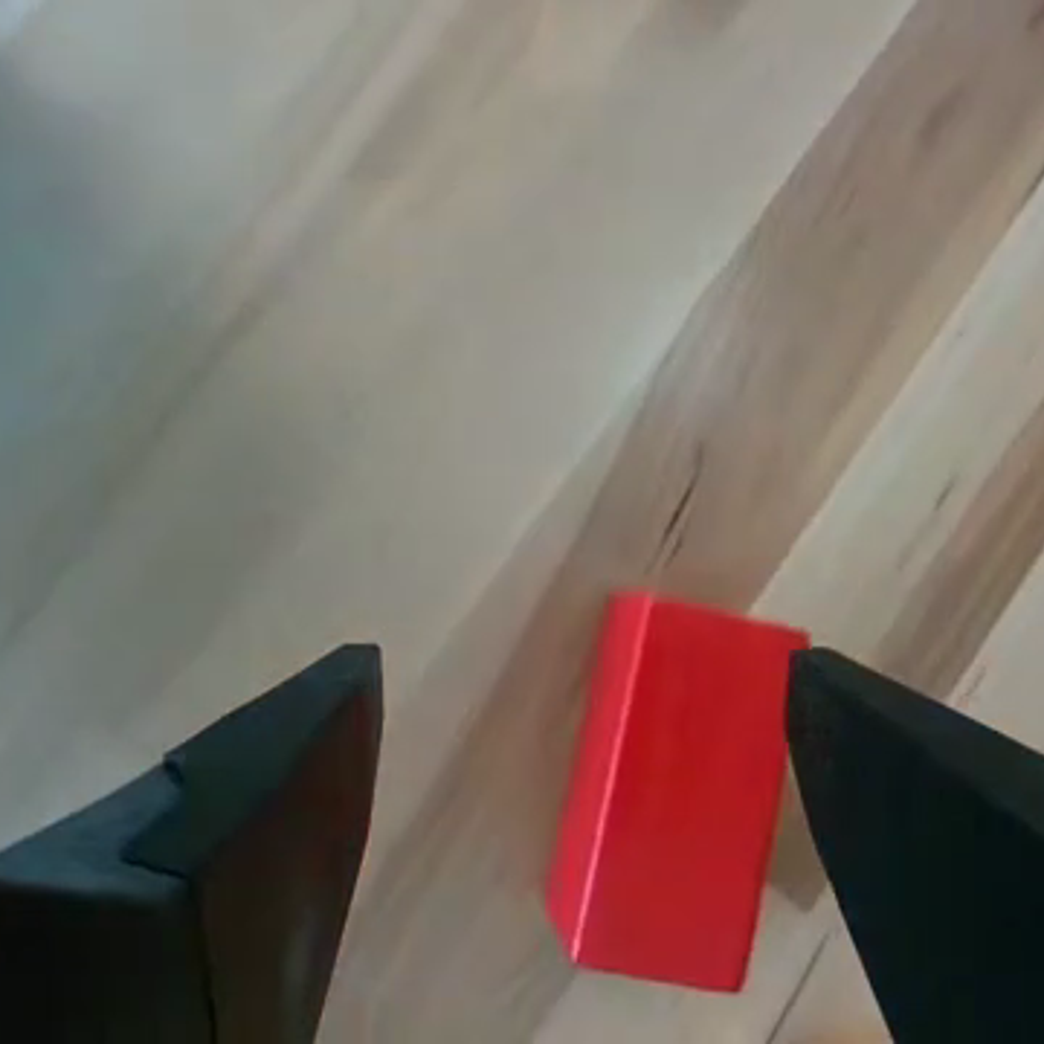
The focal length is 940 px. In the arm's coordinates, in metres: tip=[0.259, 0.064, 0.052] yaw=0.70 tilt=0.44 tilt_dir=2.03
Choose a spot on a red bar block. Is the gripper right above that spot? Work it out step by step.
Red bar block: at (674, 784)
Spot straight below the gripper: (535, 662)
Offset right in the image: about 0.020 m
Offset up in the image: about -0.018 m
Image right, in the arm's axes = (cos(yaw), sin(yaw)) = (cos(0.70), sin(0.70)) = (0.765, 0.644)
Image up, in the arm's axes = (-sin(yaw), cos(yaw)) = (-0.644, 0.765)
Move = offset right * image right + offset up * image up = 0.020 * (0.765, 0.644) + (-0.018) * (-0.644, 0.765) = (0.027, -0.001) m
Goal = tip + move = (0.259, 0.064) + (0.027, -0.001) = (0.286, 0.063) m
Distance to move = sqrt(0.027^2 + (-0.001)^2) = 0.027 m
Lined up (within 0.02 m)? 0.027 >= 0.02, so no
